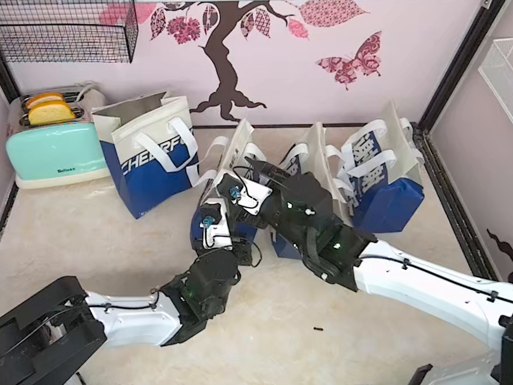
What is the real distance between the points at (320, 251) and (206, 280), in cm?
17.2
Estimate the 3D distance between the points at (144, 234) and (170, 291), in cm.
36.5
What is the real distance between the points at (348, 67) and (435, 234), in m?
0.484
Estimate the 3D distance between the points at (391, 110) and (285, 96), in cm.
35.0
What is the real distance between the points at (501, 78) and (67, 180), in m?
1.066
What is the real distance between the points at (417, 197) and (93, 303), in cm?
71.8
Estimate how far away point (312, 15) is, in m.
1.019
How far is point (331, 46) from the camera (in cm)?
108.2
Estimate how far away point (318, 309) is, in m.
0.889
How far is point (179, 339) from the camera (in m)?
0.638
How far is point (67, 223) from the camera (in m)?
1.038
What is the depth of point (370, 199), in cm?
91.3
